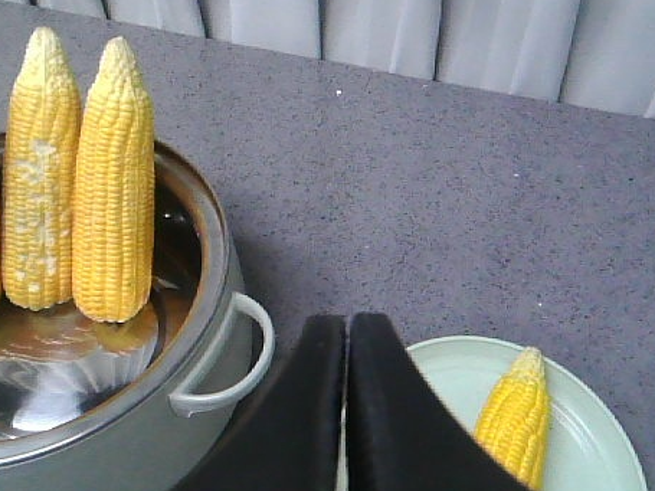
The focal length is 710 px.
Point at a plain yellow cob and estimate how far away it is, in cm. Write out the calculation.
Position in the image: (43, 118)
Opposite edges: (33, 308), (47, 28)
Size in the image = sqrt((47 - 33)^2 + (308 - 28)^2) = 280 px
True size: about 17.9 cm
Depth = focal length * true size / size in the image = 710 * 17.9 / 280 = 45.4 cm
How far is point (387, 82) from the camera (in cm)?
73.6
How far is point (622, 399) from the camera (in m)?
0.498
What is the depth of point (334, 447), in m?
0.078
